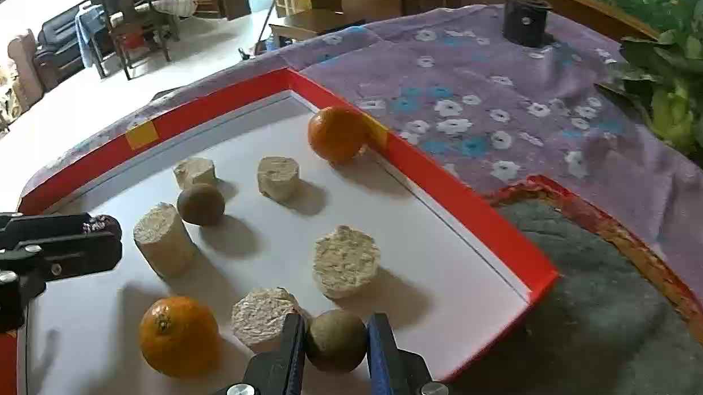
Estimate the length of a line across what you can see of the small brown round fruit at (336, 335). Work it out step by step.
Physical size ≈ 2.1 cm
Opposite edges: (336, 309), (336, 372)
Apparent size = 372 - 309 = 63 px
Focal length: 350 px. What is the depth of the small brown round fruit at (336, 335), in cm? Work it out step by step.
Distance = focal length · physical size / apparent size = 350 · 2.1 / 63 = 11.7 cm
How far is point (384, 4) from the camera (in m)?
1.28
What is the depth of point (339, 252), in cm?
15.0
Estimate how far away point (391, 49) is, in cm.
34.4
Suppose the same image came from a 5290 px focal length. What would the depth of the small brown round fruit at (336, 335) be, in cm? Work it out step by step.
Distance = focal length · physical size / apparent size = 5290 · 2.1 / 63 = 176.3 cm
